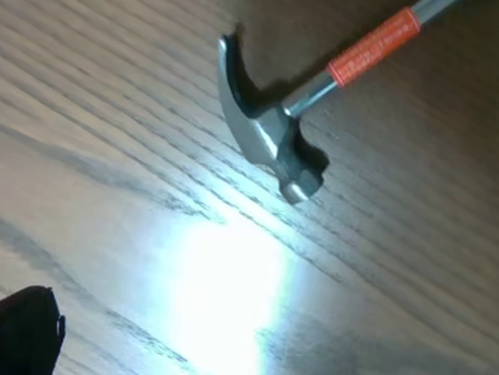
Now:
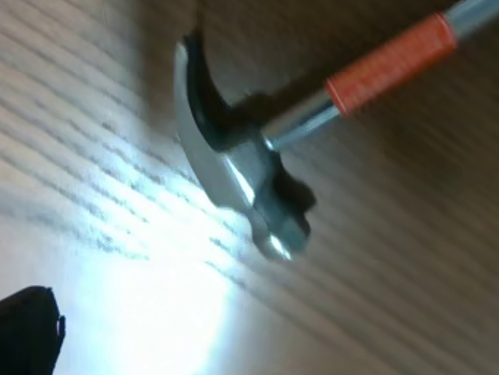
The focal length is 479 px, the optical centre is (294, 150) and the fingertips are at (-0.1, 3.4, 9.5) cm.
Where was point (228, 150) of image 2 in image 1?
[257, 117]
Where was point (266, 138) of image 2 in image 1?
[285, 107]
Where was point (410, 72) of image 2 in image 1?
[386, 50]
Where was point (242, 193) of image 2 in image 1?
[268, 148]
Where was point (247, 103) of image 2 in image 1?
[271, 87]
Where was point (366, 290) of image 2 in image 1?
[375, 238]
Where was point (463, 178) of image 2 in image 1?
[445, 138]
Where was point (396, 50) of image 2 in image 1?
[377, 36]
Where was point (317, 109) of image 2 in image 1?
[322, 84]
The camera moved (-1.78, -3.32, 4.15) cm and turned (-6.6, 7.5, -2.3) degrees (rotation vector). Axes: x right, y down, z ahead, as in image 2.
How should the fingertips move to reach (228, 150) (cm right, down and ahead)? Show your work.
In image 1: (257, 117)
Lens distortion: small
Without the rotation = (257, 117) rotated by (6.6, -7.5, 2.3) degrees = (194, 57)
Shift in y = 57 - 150 = -93 px
Pixels from centre = 57 - 150 = -93 px
Depth = (focal length · move down - pixels from centre · move ahead) / shift = (479 · (-3.32) - (-93) · 4.15) / (-93) = (-1590.28 - (-385.95)) / (-93) = -1204.33 / (-93) = 12.9 cm
Right of the camera = (x - centre x) · depth / focal length = (228 - 294) · 12.9 / 479 = -1.8 cm
Down from the camera = (y - centre y) · depth / focal length = (150 - 150) · 12.9 / 479 = 0.0 cm
From the fingertips = (right, down, depth) - fingertips = (-1.8, 0.0, 12.9) - (-0.1, 3.4, 9.5) = (-1.7, -3.4, 3.4) cm
Would the fingertips close on that exact spot? no
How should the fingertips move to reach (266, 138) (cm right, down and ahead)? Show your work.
In image 1: (285, 107)
Lens distortion: small
Without the rotation = (285, 107) rotated by (6.6, -7.5, 2.3) degrees = (224, 48)
Shift in y = 48 - 138 = -90 px
Pixels from centre = 48 - 150 = -102 px
Depth = (focal length · move down - pixels from centre · move ahead) / shift = (479 · (-3.32) - (-102) · 4.15) / (-90) = (-1590.28 - (-423.3)) / (-90) = -1166.98 / (-90) = 13.0 cm
Right of the camera = (x - centre x) · depth / focal length = (266 - 294) · 13.0 / 479 = -0.8 cm
Down from the camera = (y - centre y) · depth / focal length = (138 - 150) · 13.0 / 479 = -0.3 cm
From the fingertips = (right, down, depth) - fingertips = (-0.8, -0.3, 13.0) - (-0.1, 3.4, 9.5) = (-0.7, -3.7, 3.5) cm
Would the fingertips close on that exact spot? no
